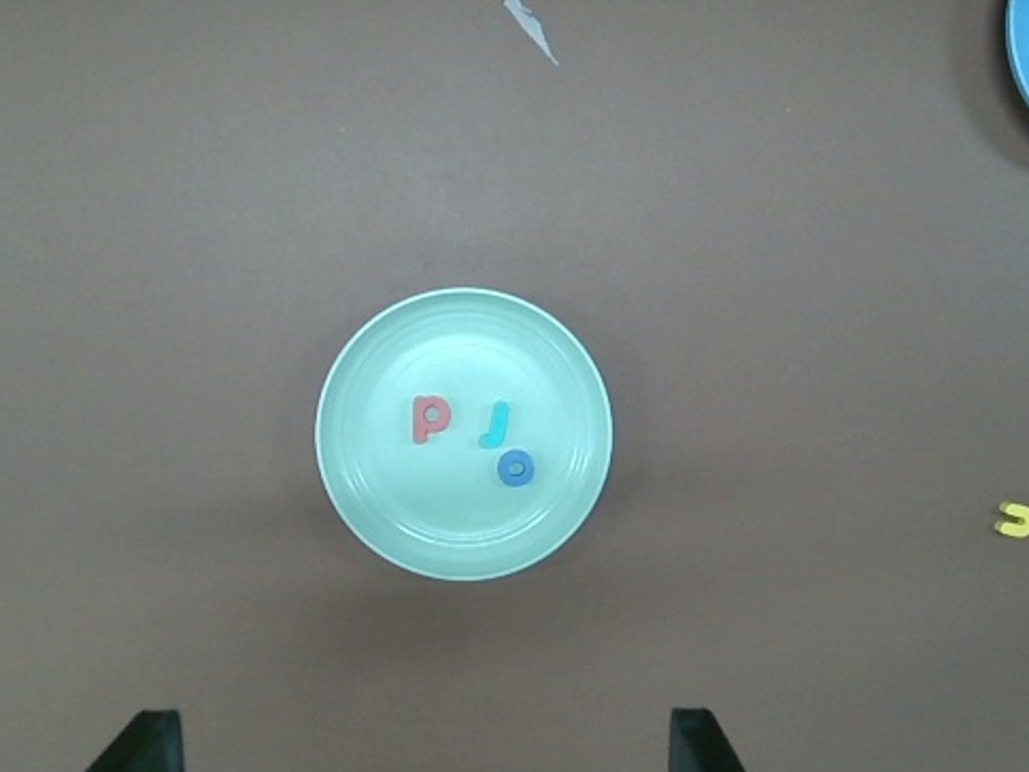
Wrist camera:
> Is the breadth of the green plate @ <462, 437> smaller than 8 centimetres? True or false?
False.
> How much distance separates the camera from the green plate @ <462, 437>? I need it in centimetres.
57 centimetres.
